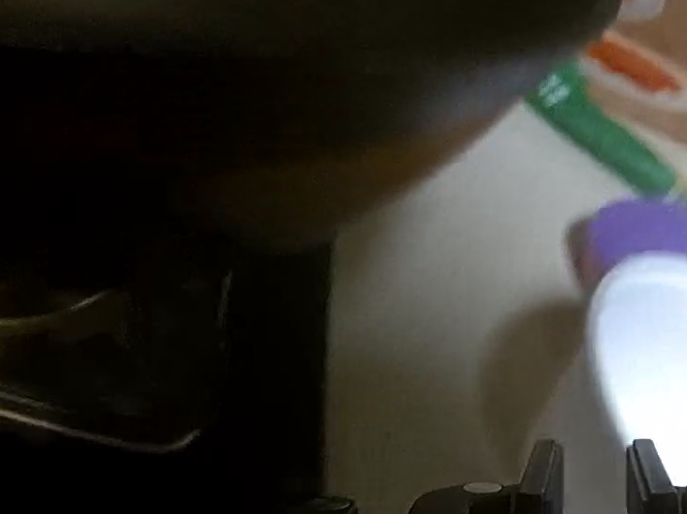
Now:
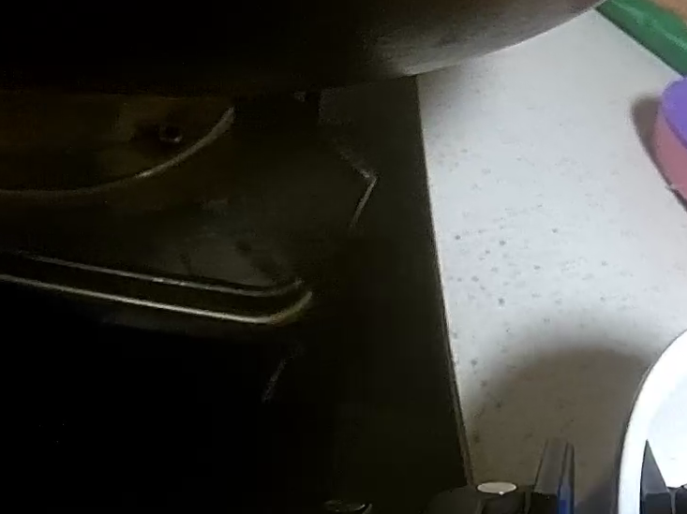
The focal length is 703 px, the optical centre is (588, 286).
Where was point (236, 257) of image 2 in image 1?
[136, 393]
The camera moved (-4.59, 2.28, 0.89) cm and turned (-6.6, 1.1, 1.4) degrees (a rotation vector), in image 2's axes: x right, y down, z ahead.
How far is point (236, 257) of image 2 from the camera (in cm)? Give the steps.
In image 1: (136, 393)
Lens distortion: too large to triangulate
Estimated depth: about 16.9 cm
